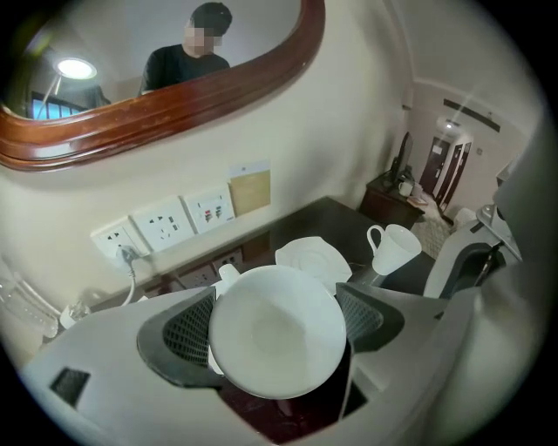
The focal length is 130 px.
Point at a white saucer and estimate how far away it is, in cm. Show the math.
Location: (312, 256)
Edges: (287, 244), (348, 278)
Span in pixels = sqrt((348 - 287)^2 + (278 - 244)^2) = 70 px
Physical span ≈ 14.6 cm
Depth = focal length * physical span / span in pixels = 130 * 14.6 / 70 = 27.1 cm
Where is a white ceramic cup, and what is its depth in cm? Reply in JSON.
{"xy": [396, 246], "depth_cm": 18.4}
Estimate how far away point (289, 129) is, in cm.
27.4
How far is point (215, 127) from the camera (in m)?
0.184
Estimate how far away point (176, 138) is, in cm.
15.4
